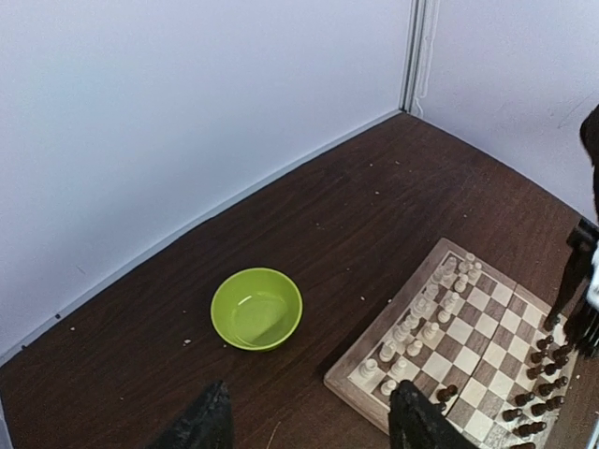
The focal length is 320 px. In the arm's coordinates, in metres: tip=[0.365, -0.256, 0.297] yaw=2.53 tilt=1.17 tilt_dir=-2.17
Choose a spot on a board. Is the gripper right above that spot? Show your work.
Board: at (479, 351)
Spot straight below the gripper: below the image
Gap right in the image: about 0.209 m
Gap up in the image: about 0.101 m
Image right, in the arm's axes = (cos(yaw), sin(yaw)) = (cos(2.53), sin(2.53)) = (-0.819, 0.574)
Image up, in the arm's axes = (-sin(yaw), cos(yaw)) = (-0.574, -0.819)
Move = gap right * image right + gap up * image up = 0.209 * (-0.819, 0.574) + 0.101 * (-0.574, -0.819) = (-0.229, 0.037) m
Target = tip + move = (0.365, -0.256) + (-0.229, 0.037) = (0.136, -0.219) m
Length of the move = sqrt((-0.229)^2 + 0.037^2) = 0.232 m
Lined up (within 0.02 m)? 0.232 >= 0.02, so no
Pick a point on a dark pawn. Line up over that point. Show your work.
Dark pawn: at (510, 415)
Spot straight below the gripper: below the image
Gap right in the image: about 0.231 m
Gap up in the image: about 0.008 m
Image right, in the arm's axes = (cos(yaw), sin(yaw)) = (cos(2.53), sin(2.53)) = (-0.819, 0.574)
Image up, in the arm's axes = (-sin(yaw), cos(yaw)) = (-0.574, -0.819)
Move = gap right * image right + gap up * image up = 0.231 * (-0.819, 0.574) + 0.008 * (-0.574, -0.819) = (-0.194, 0.126) m
Target = tip + move = (0.365, -0.256) + (-0.194, 0.126) = (0.171, -0.130) m
Length of the move = sqrt((-0.194)^2 + 0.126^2) = 0.231 m
Lined up before moving (within 0.02 m)? 0.231 >= 0.02, so no
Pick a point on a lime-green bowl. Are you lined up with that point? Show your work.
Lime-green bowl: at (256, 308)
Spot straight below the gripper: below the image
Gap right in the image: about -0.081 m
Gap up in the image: about 0.181 m
Image right, in the arm's axes = (cos(yaw), sin(yaw)) = (cos(2.53), sin(2.53)) = (-0.819, 0.574)
Image up, in the arm's axes = (-sin(yaw), cos(yaw)) = (-0.574, -0.819)
Move = gap right * image right + gap up * image up = -0.081 * (-0.819, 0.574) + 0.181 * (-0.574, -0.819) = (-0.038, -0.195) m
Target = tip + move = (0.365, -0.256) + (-0.038, -0.195) = (0.327, -0.451) m
Length of the move = sqrt((-0.038)^2 + (-0.195)^2) = 0.199 m
Lined up (within 0.02 m)? 0.199 >= 0.02, so no
